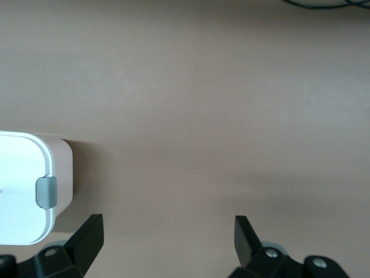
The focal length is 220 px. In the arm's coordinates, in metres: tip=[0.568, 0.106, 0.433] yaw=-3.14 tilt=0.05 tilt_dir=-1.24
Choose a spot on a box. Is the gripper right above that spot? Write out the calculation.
Box: at (29, 189)
Spot straight below the gripper: (183, 151)
Error right in the image ≈ -0.311 m
Error up in the image ≈ -0.055 m
Image right, in the arm's axes = (cos(yaw), sin(yaw)) = (cos(-3.14), sin(-3.14)) = (-1.000, -0.002)
Image up, in the arm's axes = (-sin(yaw), cos(yaw)) = (0.002, -1.000)
Move = error right · image right + error up · image up = -0.311 · (-1.000, -0.002) + (-0.055) · (0.002, -1.000) = (0.311, 0.056) m
Goal = tip + move = (0.568, 0.106) + (0.311, 0.056) = (0.879, 0.162) m
Distance to move = √(0.311² + 0.056²) = 0.316 m
Lined up (within 0.02 m)? 0.316 ≥ 0.02, so no
